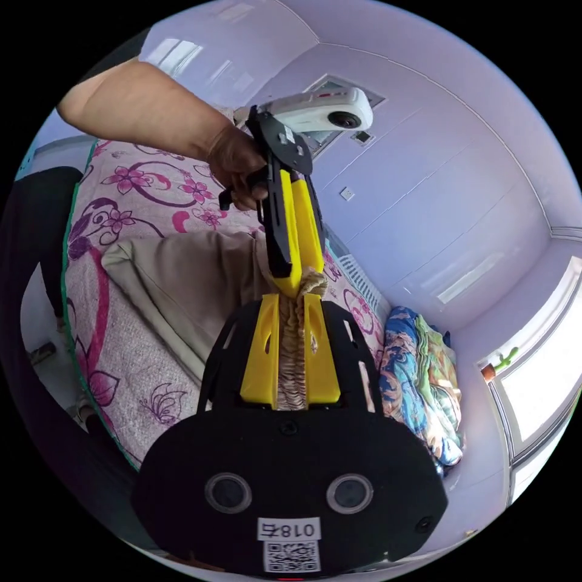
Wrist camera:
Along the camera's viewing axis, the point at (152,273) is 20.6 centimeters out.
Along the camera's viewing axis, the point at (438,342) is 91.0 centimeters out.
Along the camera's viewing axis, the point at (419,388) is 49.3 centimeters out.
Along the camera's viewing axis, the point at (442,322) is 123.9 centimeters out.
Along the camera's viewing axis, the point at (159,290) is 20.3 centimeters out.
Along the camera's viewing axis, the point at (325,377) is 6.6 centimeters out.
